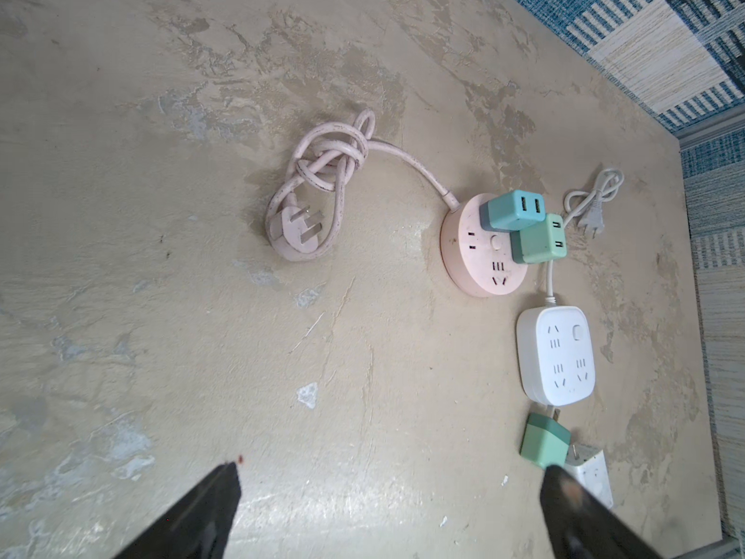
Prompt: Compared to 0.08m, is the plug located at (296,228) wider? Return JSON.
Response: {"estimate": false}

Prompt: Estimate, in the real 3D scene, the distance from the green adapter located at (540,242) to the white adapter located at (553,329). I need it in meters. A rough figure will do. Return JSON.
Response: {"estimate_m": 0.10}

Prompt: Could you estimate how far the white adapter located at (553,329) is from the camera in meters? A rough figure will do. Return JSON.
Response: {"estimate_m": 0.35}

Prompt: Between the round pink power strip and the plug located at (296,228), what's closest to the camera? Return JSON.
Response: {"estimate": "plug"}

